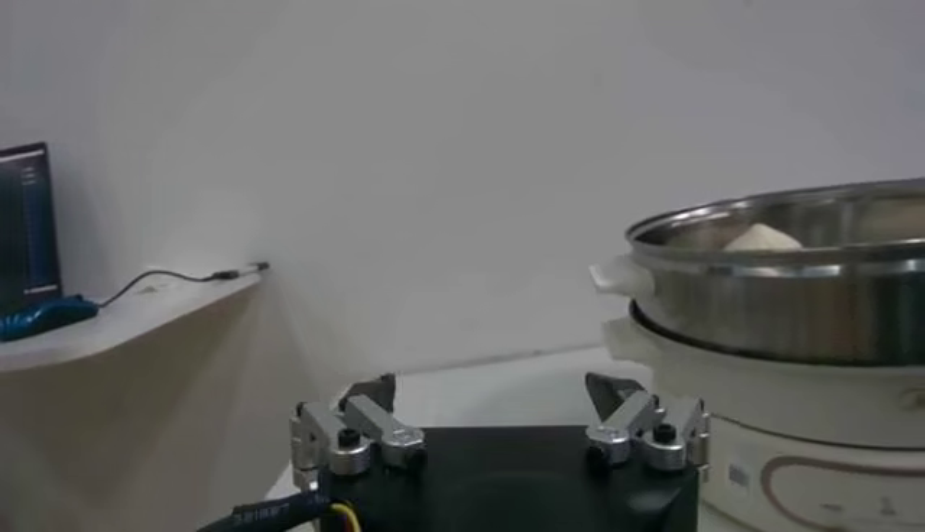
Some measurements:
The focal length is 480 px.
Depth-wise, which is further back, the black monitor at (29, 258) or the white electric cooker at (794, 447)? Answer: The black monitor.
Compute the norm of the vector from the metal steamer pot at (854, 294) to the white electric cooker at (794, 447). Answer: 10.8 cm.
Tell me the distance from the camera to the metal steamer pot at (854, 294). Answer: 26.8 cm.
